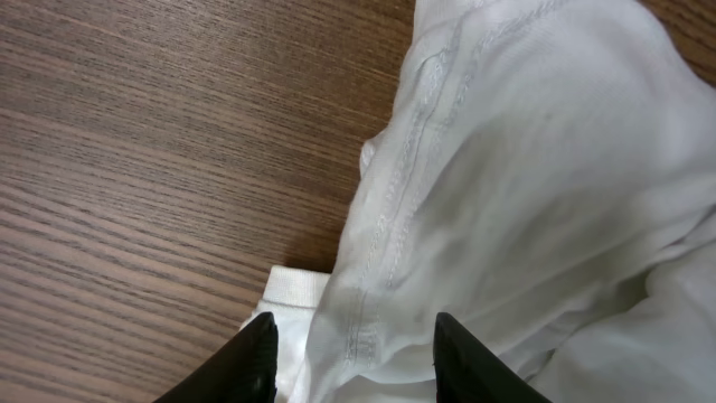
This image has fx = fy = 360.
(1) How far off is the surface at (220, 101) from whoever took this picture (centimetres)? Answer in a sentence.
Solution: From where the picture was taken, the surface at (220, 101) is about 12.6 cm away.
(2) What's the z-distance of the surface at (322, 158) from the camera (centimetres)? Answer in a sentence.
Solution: From where the picture was taken, the surface at (322, 158) is about 13.4 cm away.
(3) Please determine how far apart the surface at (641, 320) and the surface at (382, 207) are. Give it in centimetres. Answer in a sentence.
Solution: The distance separating the surface at (641, 320) and the surface at (382, 207) is roughly 11.2 cm.
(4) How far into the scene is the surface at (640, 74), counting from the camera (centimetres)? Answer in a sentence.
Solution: From the viewpoint of this photo, the surface at (640, 74) is 12.1 cm away.
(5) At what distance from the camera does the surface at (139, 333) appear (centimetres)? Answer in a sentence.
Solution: The surface at (139, 333) appears at a camera distance of 15.9 cm.
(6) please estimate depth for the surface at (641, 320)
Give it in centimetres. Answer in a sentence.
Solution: The surface at (641, 320) sits 14.0 cm from the camera.
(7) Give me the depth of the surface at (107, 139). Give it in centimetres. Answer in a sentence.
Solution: From the viewpoint of this photo, the surface at (107, 139) is 12.9 cm away.
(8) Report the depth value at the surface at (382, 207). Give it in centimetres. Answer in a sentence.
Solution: Measured from the camera, the surface at (382, 207) is 13.0 cm away.
